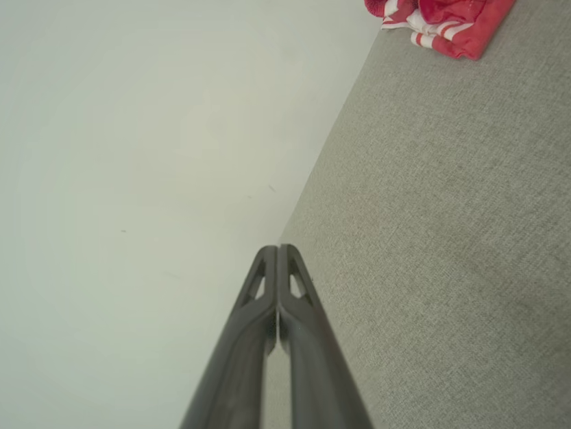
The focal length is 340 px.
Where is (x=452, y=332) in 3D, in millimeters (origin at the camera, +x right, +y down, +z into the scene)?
(91, 64, 176)

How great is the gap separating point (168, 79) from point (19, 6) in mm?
224

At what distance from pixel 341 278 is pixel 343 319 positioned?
0.129 feet

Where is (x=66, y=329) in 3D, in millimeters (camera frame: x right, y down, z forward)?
(-506, 266, 754)

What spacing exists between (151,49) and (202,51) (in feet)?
0.259

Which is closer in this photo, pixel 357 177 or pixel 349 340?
pixel 349 340

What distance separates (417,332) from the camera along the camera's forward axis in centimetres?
19.6

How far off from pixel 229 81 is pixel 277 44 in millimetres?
98

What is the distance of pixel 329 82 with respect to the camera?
59.6 centimetres

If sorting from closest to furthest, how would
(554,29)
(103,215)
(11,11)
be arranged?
1. (554,29)
2. (11,11)
3. (103,215)

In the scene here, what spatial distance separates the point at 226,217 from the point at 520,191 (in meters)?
0.565

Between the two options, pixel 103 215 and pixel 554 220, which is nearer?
pixel 554 220

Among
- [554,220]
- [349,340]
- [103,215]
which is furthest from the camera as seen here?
[103,215]

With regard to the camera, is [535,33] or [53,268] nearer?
[535,33]

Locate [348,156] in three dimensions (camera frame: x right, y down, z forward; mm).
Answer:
(71, -65, 385)

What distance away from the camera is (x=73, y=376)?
2.659ft

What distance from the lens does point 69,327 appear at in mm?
752

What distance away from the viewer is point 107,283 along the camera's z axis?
0.718 m

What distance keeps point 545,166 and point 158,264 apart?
0.688 m

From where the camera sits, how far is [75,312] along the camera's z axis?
0.740 metres

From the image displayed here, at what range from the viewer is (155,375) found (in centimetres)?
83.9

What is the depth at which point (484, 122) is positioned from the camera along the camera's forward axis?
8.15 inches

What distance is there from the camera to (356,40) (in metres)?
0.574
